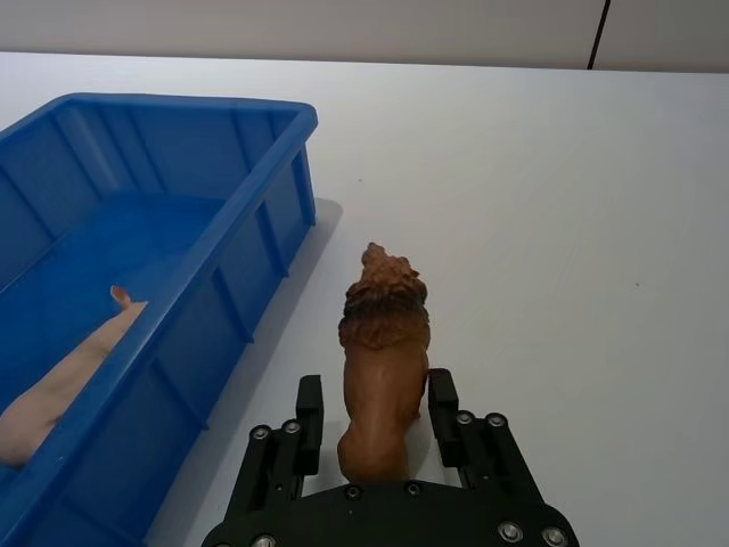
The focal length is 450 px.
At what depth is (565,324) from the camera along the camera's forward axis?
225 mm

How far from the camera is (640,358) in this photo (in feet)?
0.682

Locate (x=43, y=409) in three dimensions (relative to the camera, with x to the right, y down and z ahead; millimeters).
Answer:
(-122, 52, 169)

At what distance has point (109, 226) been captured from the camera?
11.68 inches

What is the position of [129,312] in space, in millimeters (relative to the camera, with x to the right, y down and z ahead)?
(-109, 18, 208)

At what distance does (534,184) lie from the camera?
308mm

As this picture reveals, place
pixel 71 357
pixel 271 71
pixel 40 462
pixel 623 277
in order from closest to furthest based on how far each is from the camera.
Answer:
pixel 40 462 < pixel 71 357 < pixel 623 277 < pixel 271 71

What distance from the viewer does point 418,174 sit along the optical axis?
1.063 feet

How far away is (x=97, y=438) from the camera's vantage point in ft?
0.413

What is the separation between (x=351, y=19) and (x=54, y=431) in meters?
0.455

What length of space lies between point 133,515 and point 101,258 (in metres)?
0.173

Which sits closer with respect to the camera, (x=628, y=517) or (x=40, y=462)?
(x=40, y=462)

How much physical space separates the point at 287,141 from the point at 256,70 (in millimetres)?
298

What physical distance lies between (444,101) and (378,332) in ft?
0.976

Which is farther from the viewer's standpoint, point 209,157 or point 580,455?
point 209,157

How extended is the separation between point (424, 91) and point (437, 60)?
7.9cm

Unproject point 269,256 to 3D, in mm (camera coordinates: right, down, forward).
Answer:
(-48, -9, 233)

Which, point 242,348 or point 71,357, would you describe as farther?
point 242,348

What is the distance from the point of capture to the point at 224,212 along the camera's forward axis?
0.187m

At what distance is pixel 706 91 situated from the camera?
1.203 ft

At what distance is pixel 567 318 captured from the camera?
227 mm

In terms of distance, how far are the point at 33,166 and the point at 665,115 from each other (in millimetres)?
448

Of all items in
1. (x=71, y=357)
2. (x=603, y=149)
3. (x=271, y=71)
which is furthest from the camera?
(x=271, y=71)
